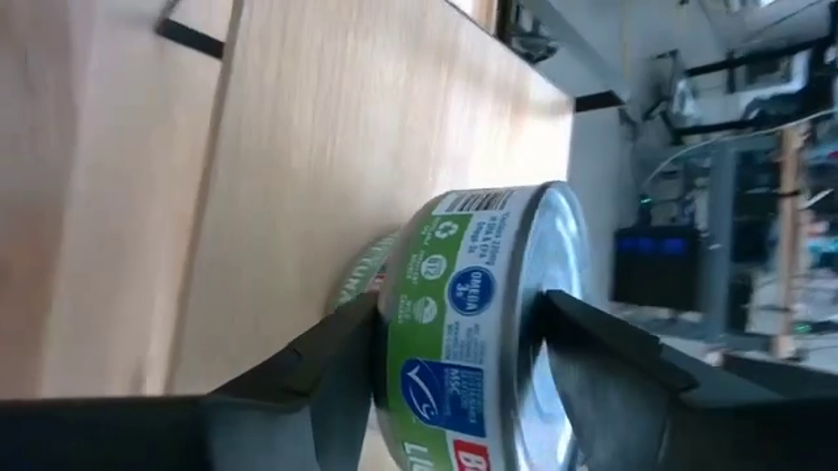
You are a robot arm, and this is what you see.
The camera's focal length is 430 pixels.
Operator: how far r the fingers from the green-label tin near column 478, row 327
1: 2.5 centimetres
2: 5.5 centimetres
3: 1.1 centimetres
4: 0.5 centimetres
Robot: 1
